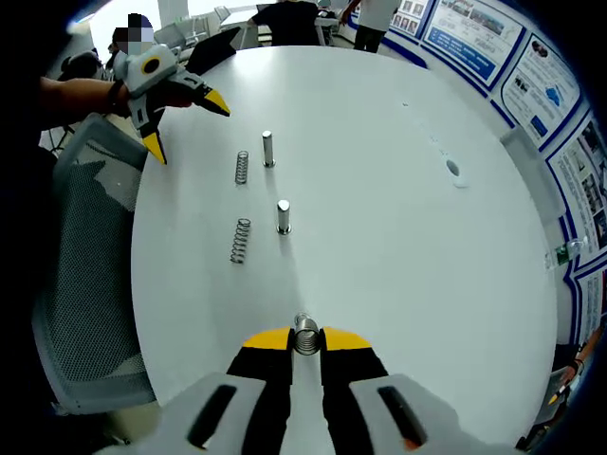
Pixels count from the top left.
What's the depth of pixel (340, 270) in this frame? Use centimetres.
~22.6 cm.

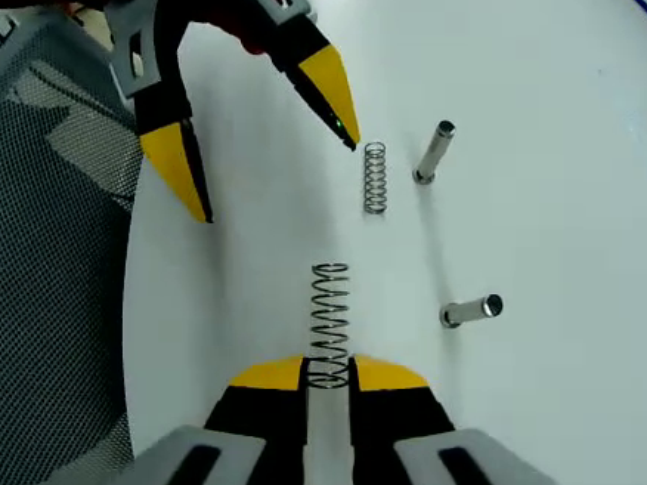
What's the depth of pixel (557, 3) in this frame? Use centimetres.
~34.1 cm.

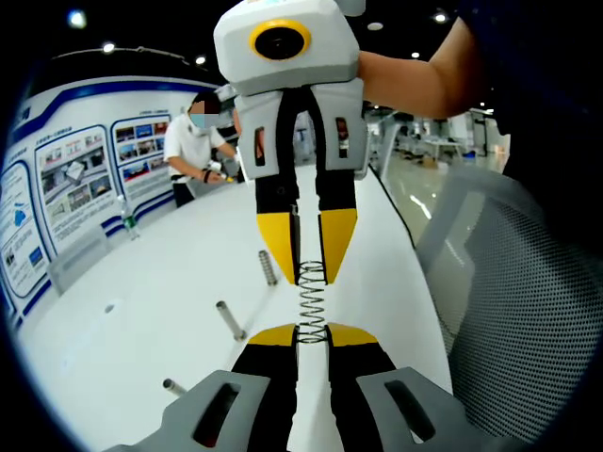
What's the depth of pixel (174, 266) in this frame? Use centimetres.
~38.8 cm.

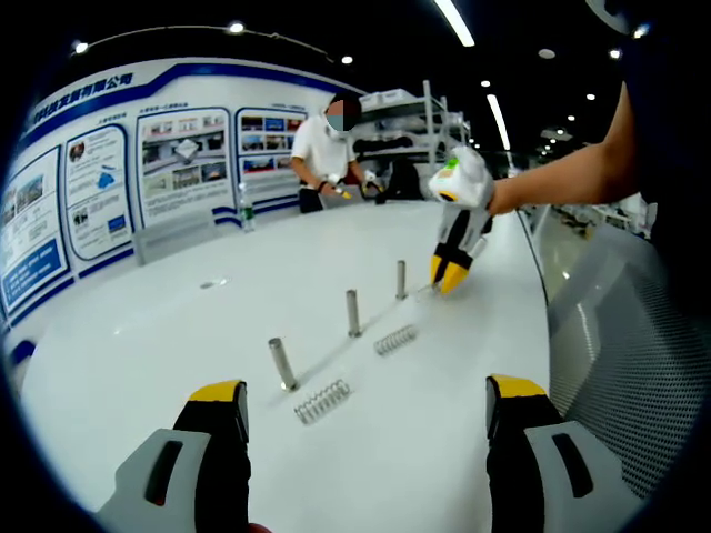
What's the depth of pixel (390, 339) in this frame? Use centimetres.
~25.0 cm.

